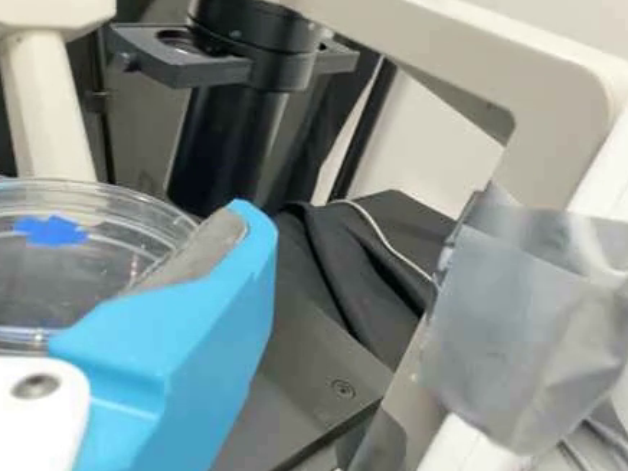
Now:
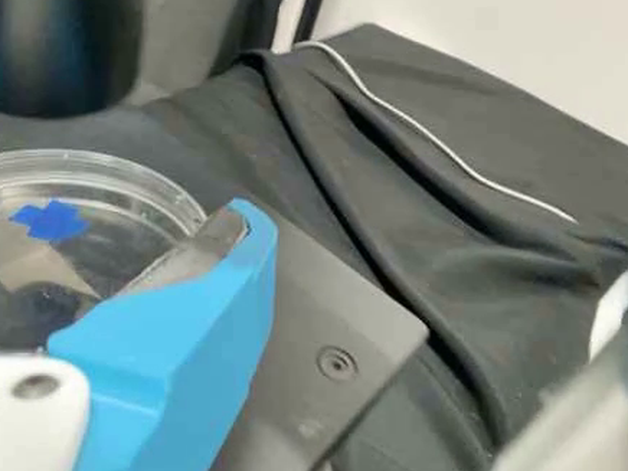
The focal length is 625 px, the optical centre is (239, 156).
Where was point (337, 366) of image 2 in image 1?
[343, 391]
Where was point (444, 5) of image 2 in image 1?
[459, 182]
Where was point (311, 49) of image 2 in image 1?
[344, 206]
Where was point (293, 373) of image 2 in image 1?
[316, 389]
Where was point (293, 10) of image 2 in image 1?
[331, 173]
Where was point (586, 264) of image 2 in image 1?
hidden
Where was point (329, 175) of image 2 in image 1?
[351, 308]
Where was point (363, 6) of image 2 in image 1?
[391, 176]
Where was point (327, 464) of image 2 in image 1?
[333, 443]
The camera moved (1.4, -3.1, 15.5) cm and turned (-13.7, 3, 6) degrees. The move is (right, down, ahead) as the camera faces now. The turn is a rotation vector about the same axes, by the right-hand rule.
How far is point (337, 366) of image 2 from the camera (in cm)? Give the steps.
In image 1: (343, 391)
Lens distortion: small
With the camera's turn undone = (343, 391) rotated by (13.7, -3, -6) degrees = (320, 221)
Shift in y = 221 - 366 = -145 px
Pixels from centre = 221 - 156 = 65 px
Depth = (focal length * move down - pixels from centre * move ahead) / shift = (625 * (-3.1) - 65 * 15.5) / (-145) = (-1937.5 - 1007.5) / (-145) = -2945 / (-145) = 20.3 cm
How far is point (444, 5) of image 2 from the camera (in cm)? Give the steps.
In image 1: (459, 182)
Lens distortion: small
With the camera's turn undone = (459, 182) rotated by (13.7, -3, -6) degrees = (421, 10)
Shift in x = 421 - 444 = -23 px
Pixels from centre = 421 - 239 = 182 px
Depth = (focal length * move right - pixels from centre * move ahead) / shift = (625 * 1.4 - 182 * 15.5) / (-23) = (875 - 2821) / (-23) = -1946 / (-23) = 84.6 cm
